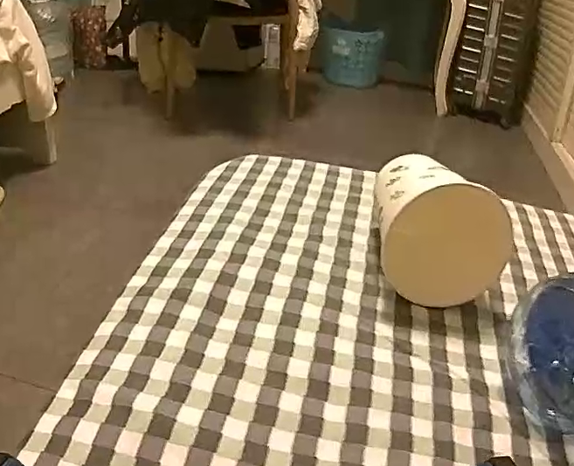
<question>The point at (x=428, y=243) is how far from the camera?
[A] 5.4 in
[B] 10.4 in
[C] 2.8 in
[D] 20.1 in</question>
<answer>B</answer>
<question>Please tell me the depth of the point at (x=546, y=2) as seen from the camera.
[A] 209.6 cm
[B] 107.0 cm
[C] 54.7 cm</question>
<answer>A</answer>
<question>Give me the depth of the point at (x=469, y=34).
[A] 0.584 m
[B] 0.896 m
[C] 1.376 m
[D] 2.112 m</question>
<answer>D</answer>
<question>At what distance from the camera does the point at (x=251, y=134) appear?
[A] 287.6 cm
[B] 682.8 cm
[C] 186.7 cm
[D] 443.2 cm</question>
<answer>C</answer>
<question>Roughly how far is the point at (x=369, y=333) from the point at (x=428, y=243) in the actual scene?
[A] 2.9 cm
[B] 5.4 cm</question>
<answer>B</answer>
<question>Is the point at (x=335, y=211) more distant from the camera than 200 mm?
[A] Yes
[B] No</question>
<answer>A</answer>
